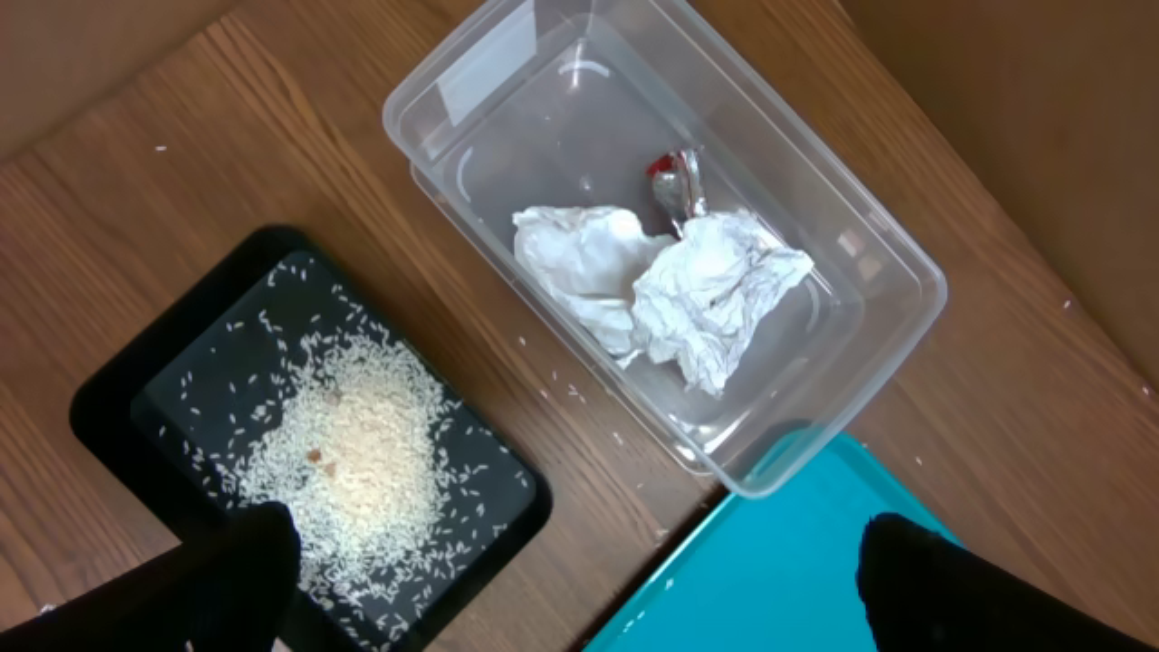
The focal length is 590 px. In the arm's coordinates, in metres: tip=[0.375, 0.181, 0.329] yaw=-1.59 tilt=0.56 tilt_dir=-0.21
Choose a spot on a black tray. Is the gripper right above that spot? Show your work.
Black tray: pixel (127, 390)
Going straight down, the gripper lands at: (524, 414)
Gap right in the picture ≈ -0.270 m
Gap up in the picture ≈ 0.015 m
Picture right, in the arm's axes = (cos(yaw), sin(yaw)) = (cos(-1.59), sin(-1.59)) = (-0.019, -1.000)
Picture up, in the arm's axes = (-sin(yaw), cos(yaw)) = (1.000, -0.019)
Move = gap right × picture right + gap up × picture up = -0.270 × (-0.019, -1.000) + 0.015 × (1.000, -0.019) = (0.020, 0.270) m
Target = tip + move = (0.375, 0.181) + (0.020, 0.270) = (0.395, 0.451) m
Length of the move = √(0.020² + 0.270²) = 0.271 m
Lined up (within 0.02 m)? 0.271 ≥ 0.02, so no
